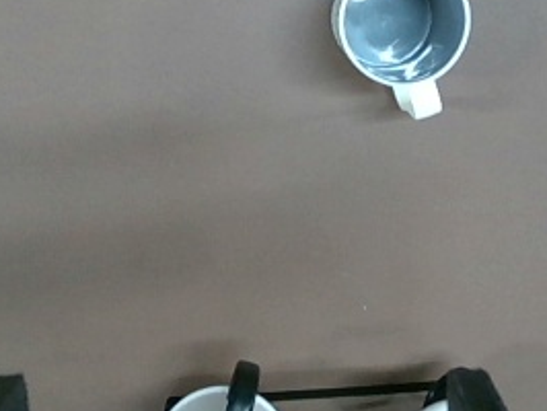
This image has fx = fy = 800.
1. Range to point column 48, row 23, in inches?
approximately 22.7 in
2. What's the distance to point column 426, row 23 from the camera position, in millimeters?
approximately 571 mm
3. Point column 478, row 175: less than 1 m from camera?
yes
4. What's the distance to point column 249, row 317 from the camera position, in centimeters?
approximately 63.3 cm
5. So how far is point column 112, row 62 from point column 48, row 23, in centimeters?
approximately 5.4 cm
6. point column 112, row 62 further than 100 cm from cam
no
